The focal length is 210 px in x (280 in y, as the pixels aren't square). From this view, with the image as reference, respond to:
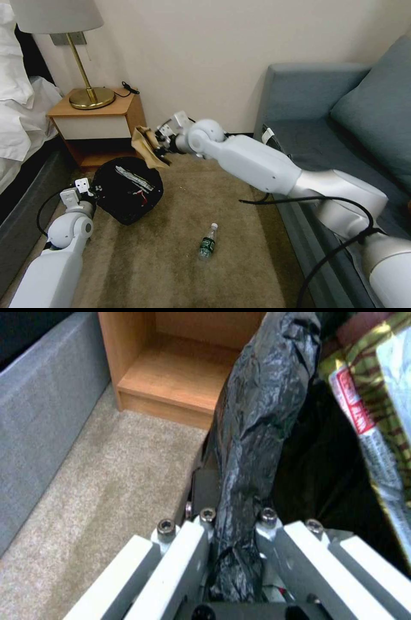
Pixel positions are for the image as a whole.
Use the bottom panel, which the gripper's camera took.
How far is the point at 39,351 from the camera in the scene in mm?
445

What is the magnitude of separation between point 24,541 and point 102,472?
180mm

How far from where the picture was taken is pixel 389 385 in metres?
0.101

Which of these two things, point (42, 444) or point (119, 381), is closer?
point (42, 444)

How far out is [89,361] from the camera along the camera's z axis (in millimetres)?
584

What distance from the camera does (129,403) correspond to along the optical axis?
0.633m

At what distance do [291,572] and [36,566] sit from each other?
1.590ft

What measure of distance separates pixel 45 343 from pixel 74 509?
28.3 centimetres

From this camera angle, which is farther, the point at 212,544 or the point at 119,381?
the point at 119,381

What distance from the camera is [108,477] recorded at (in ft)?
1.686

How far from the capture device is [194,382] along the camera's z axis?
635mm

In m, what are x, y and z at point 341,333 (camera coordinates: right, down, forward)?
(0.078, -0.056, 0.118)

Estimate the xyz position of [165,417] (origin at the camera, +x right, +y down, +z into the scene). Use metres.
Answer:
(-0.121, -0.107, 0.638)

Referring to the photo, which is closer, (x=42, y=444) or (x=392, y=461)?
(x=392, y=461)

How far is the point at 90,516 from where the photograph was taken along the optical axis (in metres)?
0.456

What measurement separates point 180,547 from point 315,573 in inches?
1.82

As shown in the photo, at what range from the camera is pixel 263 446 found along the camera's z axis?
0.317 feet
